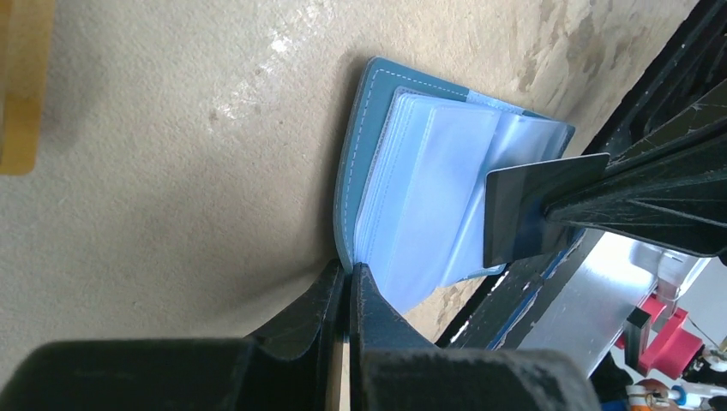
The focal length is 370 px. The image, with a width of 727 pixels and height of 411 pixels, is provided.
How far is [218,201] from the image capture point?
112 mm

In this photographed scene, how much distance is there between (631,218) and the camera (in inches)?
7.13

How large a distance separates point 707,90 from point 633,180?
218 mm

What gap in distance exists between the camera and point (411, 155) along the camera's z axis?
0.444ft

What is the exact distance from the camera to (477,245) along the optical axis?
192mm

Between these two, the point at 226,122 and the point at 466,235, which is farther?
the point at 466,235

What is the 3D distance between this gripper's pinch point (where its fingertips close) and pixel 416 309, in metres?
0.080

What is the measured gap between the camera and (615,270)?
44.7cm

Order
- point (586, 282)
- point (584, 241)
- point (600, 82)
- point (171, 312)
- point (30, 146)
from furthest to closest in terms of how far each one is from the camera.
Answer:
1. point (586, 282)
2. point (584, 241)
3. point (600, 82)
4. point (171, 312)
5. point (30, 146)

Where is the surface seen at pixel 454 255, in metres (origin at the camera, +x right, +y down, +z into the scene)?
(0.042, 0.023, 0.182)

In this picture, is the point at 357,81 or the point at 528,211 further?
the point at 528,211

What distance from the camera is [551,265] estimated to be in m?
0.298

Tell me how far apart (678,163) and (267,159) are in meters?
0.166

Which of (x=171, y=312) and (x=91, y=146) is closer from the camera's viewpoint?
(x=91, y=146)

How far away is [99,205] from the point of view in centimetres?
9.3

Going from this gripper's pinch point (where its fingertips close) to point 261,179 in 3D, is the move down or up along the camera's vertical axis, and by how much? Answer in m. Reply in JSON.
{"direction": "up", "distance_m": 0.034}

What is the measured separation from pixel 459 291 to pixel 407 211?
11.0cm

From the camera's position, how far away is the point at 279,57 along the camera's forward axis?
104 mm

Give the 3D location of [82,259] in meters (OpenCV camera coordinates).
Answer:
(-0.076, 0.014, 0.096)

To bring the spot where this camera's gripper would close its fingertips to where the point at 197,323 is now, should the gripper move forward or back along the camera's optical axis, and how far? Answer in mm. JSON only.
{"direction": "back", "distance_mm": 22}

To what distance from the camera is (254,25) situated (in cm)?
9.7

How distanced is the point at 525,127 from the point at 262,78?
0.409ft

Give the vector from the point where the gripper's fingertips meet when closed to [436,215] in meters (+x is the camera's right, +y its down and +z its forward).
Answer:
(0.037, -0.021, 0.011)

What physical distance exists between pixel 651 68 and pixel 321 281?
315 millimetres

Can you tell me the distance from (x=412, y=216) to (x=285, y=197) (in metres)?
0.053

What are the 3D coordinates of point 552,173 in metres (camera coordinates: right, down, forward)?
(0.085, -0.017, 0.171)

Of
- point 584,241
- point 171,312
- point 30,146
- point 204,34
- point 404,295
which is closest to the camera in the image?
point 30,146
